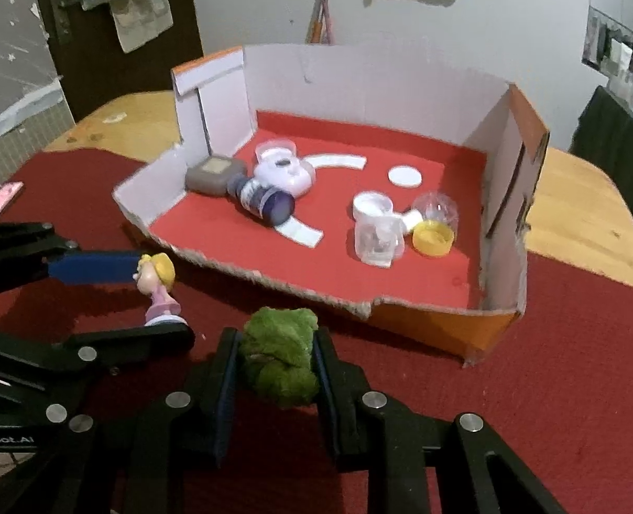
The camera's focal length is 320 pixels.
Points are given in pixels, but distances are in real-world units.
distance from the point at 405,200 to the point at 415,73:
12.0 cm
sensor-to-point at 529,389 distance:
15.8 cm
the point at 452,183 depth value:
28.5 cm
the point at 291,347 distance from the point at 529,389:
16.1 cm
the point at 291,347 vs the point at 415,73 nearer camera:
the point at 291,347
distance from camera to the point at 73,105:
85.3 cm
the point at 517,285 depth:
14.5 cm
